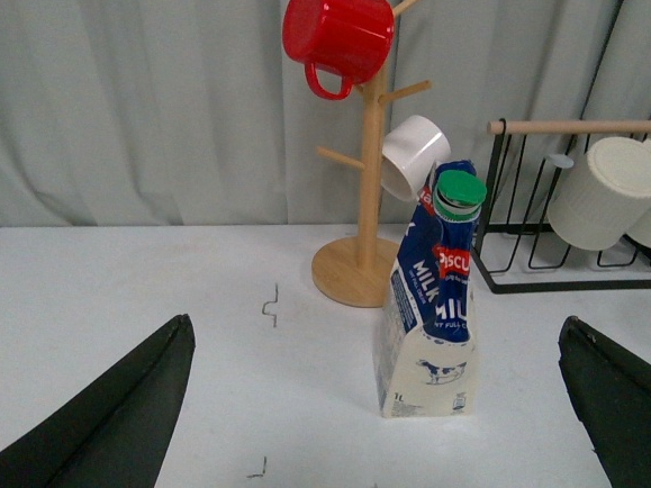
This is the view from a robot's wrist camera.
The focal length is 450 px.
For a narrow frame that holds only half the photo, right or left, which half should go in so the green cap at pixel <460, 192> is included?
right
If I poke the green cap at pixel <460, 192> on its left side, will it slide toward the centre of the photo?
no
